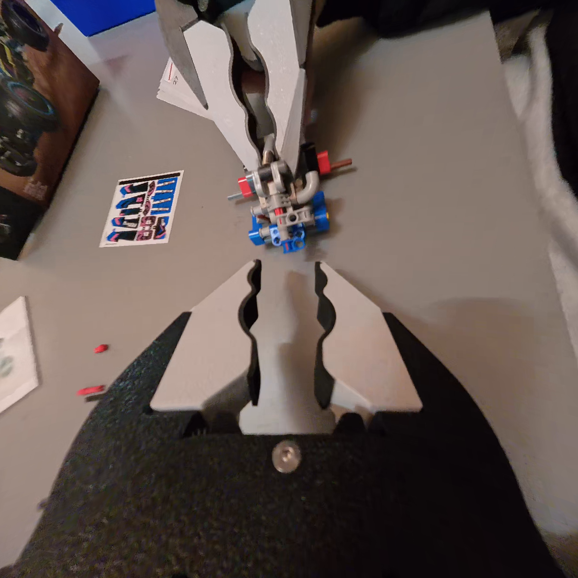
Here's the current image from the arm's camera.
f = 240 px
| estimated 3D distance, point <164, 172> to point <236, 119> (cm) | 13.8 |
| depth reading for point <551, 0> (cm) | 20.7 |
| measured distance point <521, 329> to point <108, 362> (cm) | 29.5 |
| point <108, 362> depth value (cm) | 20.7 |
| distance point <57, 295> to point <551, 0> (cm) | 52.5 |
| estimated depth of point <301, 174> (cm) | 18.5 |
